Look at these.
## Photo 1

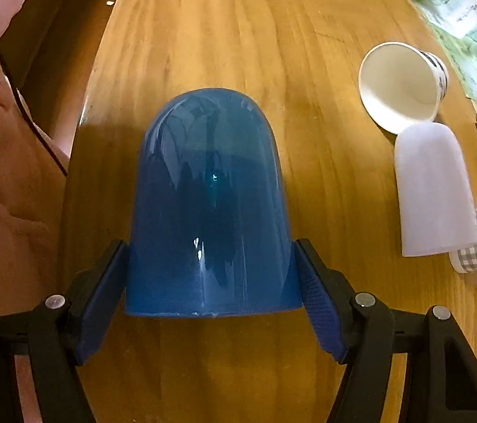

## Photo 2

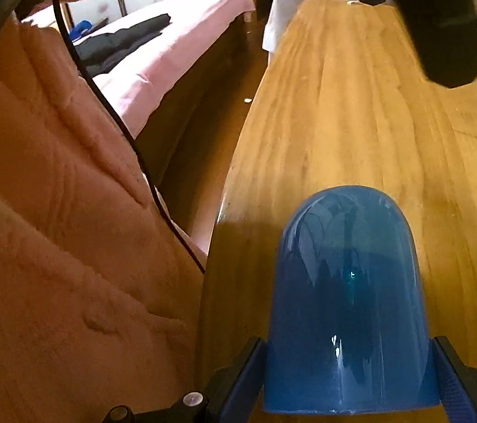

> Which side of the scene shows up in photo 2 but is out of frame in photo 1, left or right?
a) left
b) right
a
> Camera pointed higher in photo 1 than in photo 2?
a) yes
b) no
b
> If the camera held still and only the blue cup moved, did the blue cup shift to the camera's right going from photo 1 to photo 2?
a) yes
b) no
a
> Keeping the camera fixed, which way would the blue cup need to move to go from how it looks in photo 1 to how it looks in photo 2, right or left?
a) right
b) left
a
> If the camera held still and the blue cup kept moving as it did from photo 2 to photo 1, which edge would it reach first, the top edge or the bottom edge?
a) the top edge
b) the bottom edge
a
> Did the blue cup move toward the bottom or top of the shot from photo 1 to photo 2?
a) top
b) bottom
b
